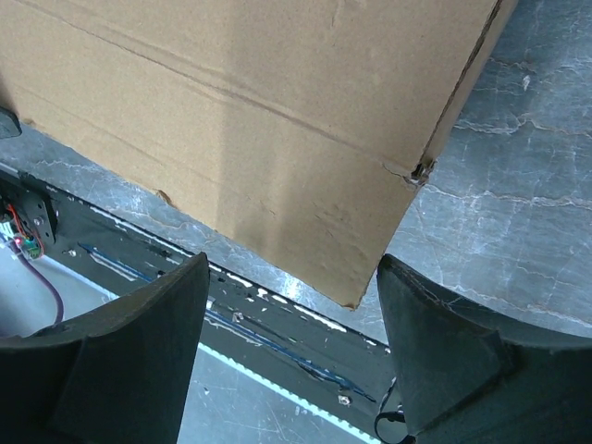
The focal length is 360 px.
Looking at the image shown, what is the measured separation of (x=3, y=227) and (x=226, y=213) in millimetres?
504

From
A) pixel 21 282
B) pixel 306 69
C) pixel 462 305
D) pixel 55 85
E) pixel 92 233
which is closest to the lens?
pixel 462 305

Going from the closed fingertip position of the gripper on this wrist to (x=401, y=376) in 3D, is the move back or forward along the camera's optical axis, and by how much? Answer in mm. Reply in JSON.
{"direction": "back", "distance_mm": 33}

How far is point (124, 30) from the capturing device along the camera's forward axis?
0.14 meters

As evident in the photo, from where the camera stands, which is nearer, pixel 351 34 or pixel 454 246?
pixel 351 34

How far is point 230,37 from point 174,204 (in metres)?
0.08

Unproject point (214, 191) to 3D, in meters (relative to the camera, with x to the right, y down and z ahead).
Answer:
(-0.034, -0.013, 0.151)

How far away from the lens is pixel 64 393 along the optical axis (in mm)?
57

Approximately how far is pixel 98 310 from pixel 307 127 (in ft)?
0.27

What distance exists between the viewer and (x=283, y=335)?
33.5 cm

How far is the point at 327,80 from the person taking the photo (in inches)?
4.49

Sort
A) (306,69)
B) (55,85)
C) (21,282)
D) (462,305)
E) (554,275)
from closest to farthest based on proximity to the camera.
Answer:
(462,305), (306,69), (55,85), (554,275), (21,282)

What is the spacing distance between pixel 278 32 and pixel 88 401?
4.41 inches

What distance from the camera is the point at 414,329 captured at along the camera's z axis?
10.3 centimetres

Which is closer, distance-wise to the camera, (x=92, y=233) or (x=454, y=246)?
(x=454, y=246)

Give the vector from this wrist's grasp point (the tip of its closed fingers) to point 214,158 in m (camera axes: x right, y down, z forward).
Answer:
(-0.031, -0.043, -0.004)

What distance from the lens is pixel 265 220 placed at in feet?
0.47

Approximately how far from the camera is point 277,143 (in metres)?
0.13

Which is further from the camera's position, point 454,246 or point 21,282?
point 21,282

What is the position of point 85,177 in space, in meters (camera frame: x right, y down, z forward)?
(-0.212, -0.046, 0.361)

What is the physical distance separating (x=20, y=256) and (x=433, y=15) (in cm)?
59.5

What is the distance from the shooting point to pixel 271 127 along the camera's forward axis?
129 mm

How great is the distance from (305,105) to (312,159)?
0.059ft

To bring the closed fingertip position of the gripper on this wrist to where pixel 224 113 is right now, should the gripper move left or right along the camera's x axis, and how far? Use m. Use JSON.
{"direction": "left", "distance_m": 0.025}

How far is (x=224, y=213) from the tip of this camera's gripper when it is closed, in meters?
0.04

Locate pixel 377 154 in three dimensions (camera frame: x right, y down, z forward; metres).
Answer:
(0.026, -0.022, 0.115)

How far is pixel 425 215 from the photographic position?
0.734ft
